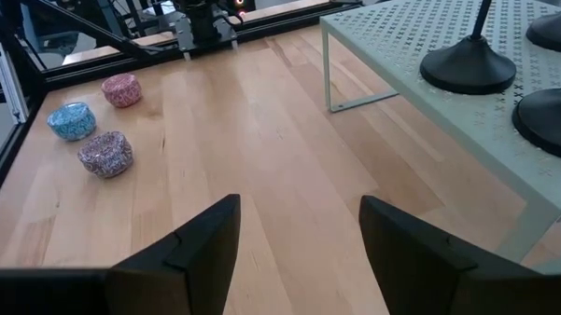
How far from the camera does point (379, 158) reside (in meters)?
0.380

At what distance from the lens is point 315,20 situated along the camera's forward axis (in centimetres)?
70.7

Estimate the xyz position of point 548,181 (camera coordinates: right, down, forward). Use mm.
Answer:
(150, 13, 170)

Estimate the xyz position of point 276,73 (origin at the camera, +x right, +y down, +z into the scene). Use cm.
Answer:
(-0.7, -15.8, 56.5)

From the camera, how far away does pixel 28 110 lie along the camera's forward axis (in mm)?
558

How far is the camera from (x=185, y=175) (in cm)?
39.4

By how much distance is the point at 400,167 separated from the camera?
0.366 meters

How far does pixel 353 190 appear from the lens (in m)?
0.349

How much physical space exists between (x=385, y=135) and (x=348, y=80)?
0.151m

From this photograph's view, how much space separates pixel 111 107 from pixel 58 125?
105mm

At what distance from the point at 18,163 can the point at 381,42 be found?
541mm

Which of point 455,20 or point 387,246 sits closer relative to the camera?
point 387,246

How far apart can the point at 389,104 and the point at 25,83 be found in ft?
2.235

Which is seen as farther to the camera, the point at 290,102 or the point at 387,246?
the point at 290,102

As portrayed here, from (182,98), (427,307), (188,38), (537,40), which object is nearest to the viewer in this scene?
(427,307)

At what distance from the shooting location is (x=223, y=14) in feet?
2.149

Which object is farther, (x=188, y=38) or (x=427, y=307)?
(x=188, y=38)

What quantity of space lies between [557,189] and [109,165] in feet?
1.420

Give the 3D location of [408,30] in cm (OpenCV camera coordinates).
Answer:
(13.6, -13.6, 32.3)

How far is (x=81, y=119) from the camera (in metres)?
0.465

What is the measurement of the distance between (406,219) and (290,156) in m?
0.317

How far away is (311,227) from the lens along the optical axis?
1.046 ft

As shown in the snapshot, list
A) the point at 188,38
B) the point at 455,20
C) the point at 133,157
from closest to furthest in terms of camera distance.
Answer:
the point at 455,20 → the point at 133,157 → the point at 188,38
